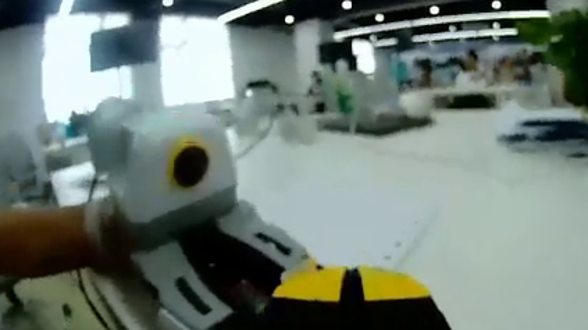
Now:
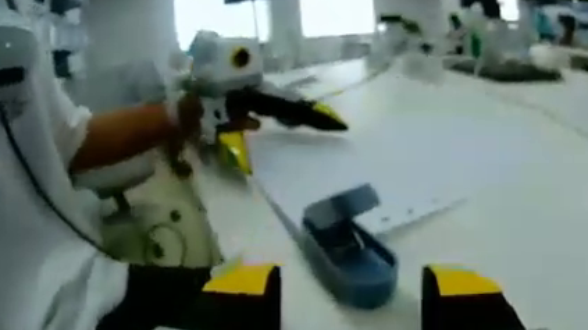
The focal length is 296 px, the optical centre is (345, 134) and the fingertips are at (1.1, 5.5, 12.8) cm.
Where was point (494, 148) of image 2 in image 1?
[404, 202]
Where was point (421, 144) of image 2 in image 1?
[333, 211]
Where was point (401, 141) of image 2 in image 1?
[310, 211]
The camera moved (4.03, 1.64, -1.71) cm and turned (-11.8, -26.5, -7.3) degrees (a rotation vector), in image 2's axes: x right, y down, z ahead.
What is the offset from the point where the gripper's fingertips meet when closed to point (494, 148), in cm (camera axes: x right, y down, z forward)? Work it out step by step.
In image 1: (404, 202)
Lens distortion: too large to triangulate
Depth by eye ≈ 28.2 cm
Right of the camera ≈ 15.5 cm
Down from the camera ≈ 1.5 cm
From the fingertips = (right, down, depth) - fingertips = (15.5, 1.5, 28.2) - (1.1, 5.5, 12.8) = (14.4, -4.0, 15.4) cm
Between the fingers? no
